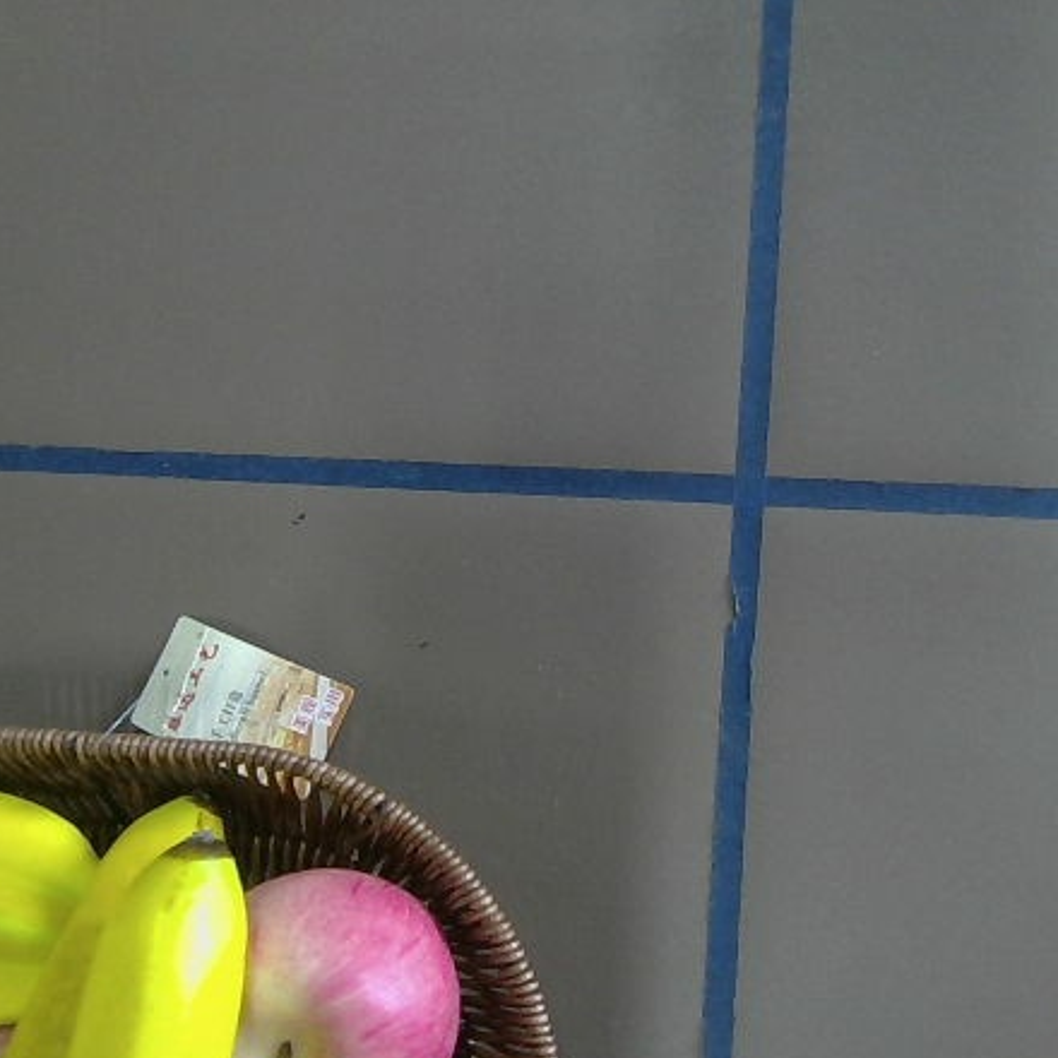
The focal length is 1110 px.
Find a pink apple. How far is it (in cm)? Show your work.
Pixel: (349, 1023)
Opposite edges: (247, 996), (457, 1019)
Size in the image = √((457 − 247)² + (1019 − 996)²) = 211 px
Physical size ≈ 6.2 cm
Depth = focal length × physical size ÷ size in the image = 1110 × 6.2 ÷ 211 = 32.6 cm
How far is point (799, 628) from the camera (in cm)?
37.3
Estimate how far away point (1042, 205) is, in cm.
37.0
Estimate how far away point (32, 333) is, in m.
0.42
